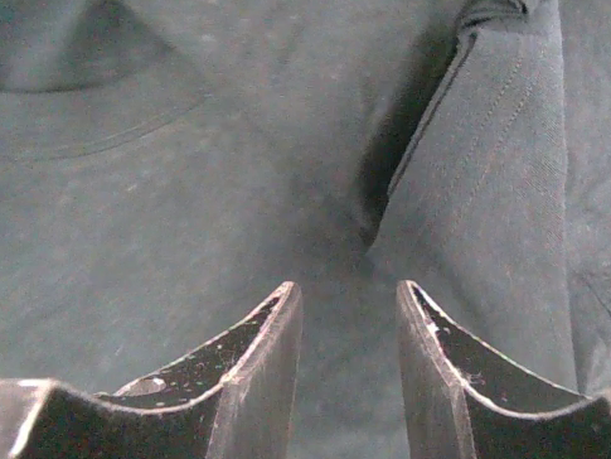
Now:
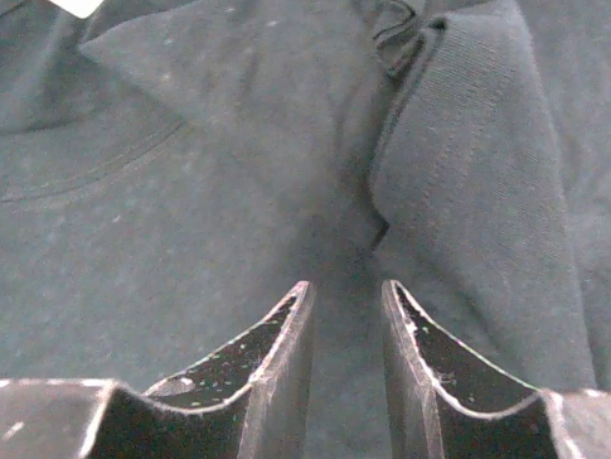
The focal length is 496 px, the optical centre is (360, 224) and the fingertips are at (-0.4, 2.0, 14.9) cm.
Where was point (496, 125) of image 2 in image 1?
[518, 132]
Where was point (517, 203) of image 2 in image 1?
[527, 206]
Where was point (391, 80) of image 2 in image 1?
[425, 72]
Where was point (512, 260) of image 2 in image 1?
[514, 257]
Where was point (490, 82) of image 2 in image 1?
[516, 94]
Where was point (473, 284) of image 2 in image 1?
[475, 277]
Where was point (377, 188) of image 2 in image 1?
[406, 176]
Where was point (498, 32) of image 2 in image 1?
[525, 49]
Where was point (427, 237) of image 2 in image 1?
[446, 227]
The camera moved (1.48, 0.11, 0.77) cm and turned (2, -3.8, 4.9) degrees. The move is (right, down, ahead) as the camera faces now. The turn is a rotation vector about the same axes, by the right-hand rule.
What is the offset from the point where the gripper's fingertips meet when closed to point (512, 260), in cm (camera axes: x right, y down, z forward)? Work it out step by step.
Same point in image 1: (514, 257)
Lens distortion: small
With the camera's turn undone = (514, 257) rotated by (-2, 3.8, -4.9) degrees = (554, 260)
Parallax in x = 554 - 512 = 42 px
Pixels from centre = 554 - 360 = 194 px
Depth = (focal length * move right - pixels from centre * move ahead) / parallax = (496 * 1.48 - 194 * 0.77) / 42 = (734.08 - 149.38) / 42 = 584.7 / 42 = 13.9 cm
Right of the camera = (x - centre x) * depth / focal length = (512 - 360) * 13.9 / 496 = 4.3 cm
Down from the camera = (y - centre y) * depth / focal length = (260 - 224) * 13.9 / 496 = 1.0 cm
Offset = (right, down, depth) - fingertips = (4.3, 1.0, 13.9) - (-0.4, 2.0, 14.9) = (4.7, -1.0, -1.0) cm
Is that point where the fingertips would close? maybe
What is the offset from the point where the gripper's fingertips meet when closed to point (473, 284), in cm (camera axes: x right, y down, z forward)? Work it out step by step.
Same point in image 1: (475, 277)
Lens distortion: small
With the camera's turn undone = (475, 277) rotated by (-2, 3.8, -4.9) degrees = (516, 284)
Parallax in x = 516 - 473 = 43 px
Pixels from centre = 516 - 360 = 156 px
Depth = (focal length * move right - pixels from centre * move ahead) / parallax = (496 * 1.48 - 156 * 0.77) / 43 = (734.08 - 120.12) / 43 = 613.96 / 43 = 14.3 cm
Right of the camera = (x - centre x) * depth / focal length = (473 - 360) * 14.3 / 496 = 3.3 cm
Down from the camera = (y - centre y) * depth / focal length = (284 - 224) * 14.3 / 496 = 1.7 cm
Offset = (right, down, depth) - fingertips = (3.3, 1.7, 14.3) - (-0.4, 2.0, 14.9) = (3.7, -0.3, -0.6) cm
Is that point where the fingertips would close? maybe
